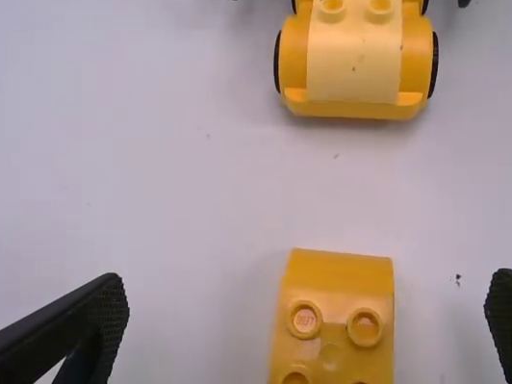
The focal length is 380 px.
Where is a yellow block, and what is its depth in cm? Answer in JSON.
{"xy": [334, 314], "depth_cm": 9.9}
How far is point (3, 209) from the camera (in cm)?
14.8
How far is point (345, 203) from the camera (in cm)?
13.8
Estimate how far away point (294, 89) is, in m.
0.142
